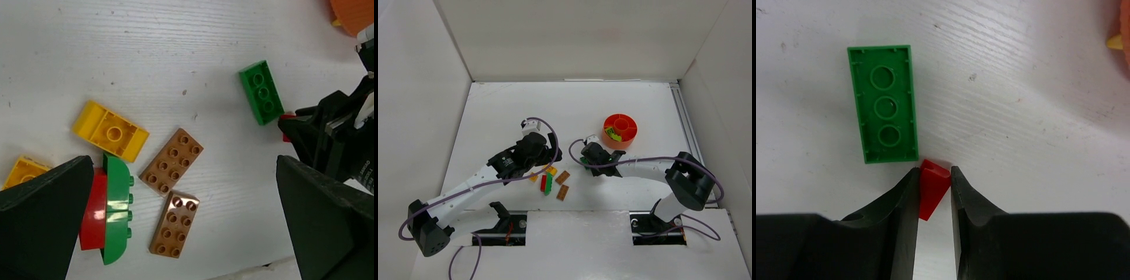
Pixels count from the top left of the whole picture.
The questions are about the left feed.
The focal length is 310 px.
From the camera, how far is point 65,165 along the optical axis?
131 millimetres

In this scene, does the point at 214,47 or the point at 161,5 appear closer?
the point at 161,5

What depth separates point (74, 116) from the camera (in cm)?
27.2

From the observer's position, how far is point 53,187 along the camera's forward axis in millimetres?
113

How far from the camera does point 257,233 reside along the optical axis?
364 mm

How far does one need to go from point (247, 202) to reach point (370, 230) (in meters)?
0.289

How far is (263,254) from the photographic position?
37.2 cm

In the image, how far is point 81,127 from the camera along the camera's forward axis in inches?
10.20

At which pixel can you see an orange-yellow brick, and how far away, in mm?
[25,170], 245 mm

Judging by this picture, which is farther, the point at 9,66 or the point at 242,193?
the point at 242,193

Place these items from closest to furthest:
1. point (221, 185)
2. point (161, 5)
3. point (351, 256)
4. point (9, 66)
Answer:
point (351, 256)
point (9, 66)
point (161, 5)
point (221, 185)

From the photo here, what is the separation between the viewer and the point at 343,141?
227mm

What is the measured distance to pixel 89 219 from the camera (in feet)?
0.846

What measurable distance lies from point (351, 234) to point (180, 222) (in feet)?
0.816

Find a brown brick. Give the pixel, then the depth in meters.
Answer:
[171,161], 0.302 meters

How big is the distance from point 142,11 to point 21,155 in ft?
0.539

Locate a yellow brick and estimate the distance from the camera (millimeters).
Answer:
[110, 131], 268 millimeters

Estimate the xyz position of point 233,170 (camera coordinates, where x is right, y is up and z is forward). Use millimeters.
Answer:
(50, -33, 340)

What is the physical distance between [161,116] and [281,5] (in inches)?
7.25

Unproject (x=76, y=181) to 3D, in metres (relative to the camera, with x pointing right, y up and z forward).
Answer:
(-0.047, -0.018, 0.134)
